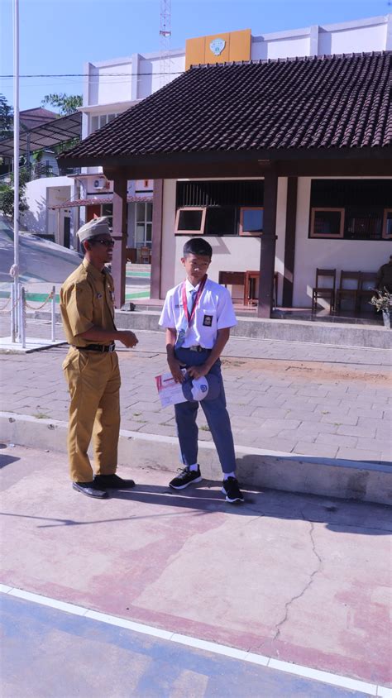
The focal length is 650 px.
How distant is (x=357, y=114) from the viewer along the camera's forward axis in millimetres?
12500

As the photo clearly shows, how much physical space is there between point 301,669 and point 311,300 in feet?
39.1

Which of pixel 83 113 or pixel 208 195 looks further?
pixel 83 113

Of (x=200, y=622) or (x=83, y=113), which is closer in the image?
(x=200, y=622)

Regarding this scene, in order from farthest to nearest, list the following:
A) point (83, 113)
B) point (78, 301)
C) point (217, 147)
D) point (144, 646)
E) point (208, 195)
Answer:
point (83, 113)
point (208, 195)
point (217, 147)
point (78, 301)
point (144, 646)

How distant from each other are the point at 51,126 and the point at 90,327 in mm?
37511

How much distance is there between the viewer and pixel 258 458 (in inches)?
196

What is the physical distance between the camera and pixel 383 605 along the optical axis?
130 inches

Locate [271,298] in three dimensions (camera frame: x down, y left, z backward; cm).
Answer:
(-98, -145, -1251)

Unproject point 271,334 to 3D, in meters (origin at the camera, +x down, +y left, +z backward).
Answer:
(-0.27, -1.40, -12.03)

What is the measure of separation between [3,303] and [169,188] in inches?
220

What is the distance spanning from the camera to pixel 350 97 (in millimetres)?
13516

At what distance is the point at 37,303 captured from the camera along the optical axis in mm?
16938

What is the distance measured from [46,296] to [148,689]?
16.1 m

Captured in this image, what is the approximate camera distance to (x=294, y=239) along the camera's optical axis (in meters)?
14.2

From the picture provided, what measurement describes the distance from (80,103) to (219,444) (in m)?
52.7

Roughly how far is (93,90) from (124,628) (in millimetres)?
28363

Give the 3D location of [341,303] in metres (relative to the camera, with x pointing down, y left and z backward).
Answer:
(-0.99, -3.16, -14.09)

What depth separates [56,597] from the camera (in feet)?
10.9

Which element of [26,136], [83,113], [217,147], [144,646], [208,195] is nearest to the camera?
[144,646]

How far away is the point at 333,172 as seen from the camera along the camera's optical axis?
40.5 ft

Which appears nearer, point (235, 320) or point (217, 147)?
point (235, 320)

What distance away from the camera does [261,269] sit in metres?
12.5
